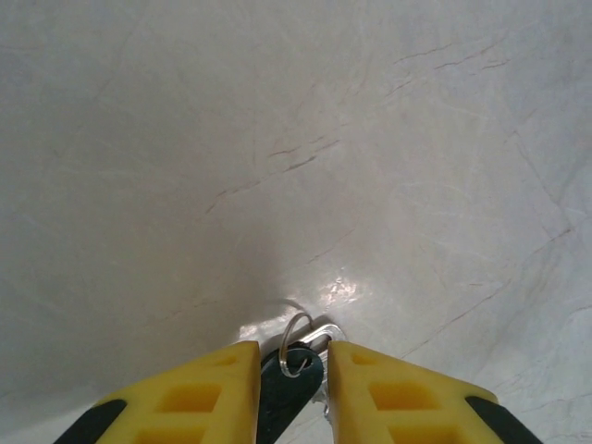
1. How close are the fingertips to the key, distance-wise, in centimetres? Tell me briefly.
2.1 cm, roughly.
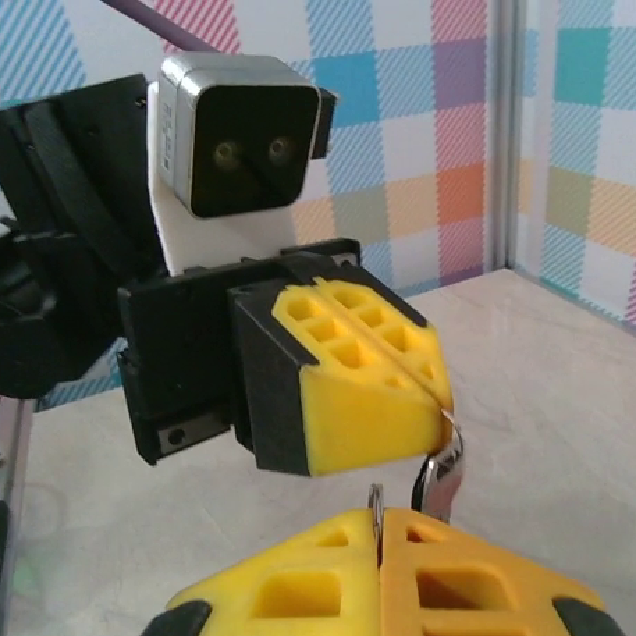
2. How close are the fingertips to the key at pixel (439, 466), distance-wise, in centimetres? Tell me briefly.
5.6 cm, roughly.
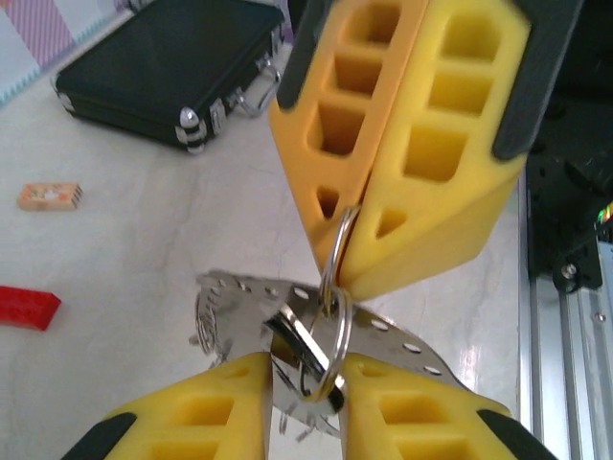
3. How close are the fingertips to the small tan block at pixel (51, 196), distance-wise, in centimetres? Tell me briefly.
44.1 cm, roughly.
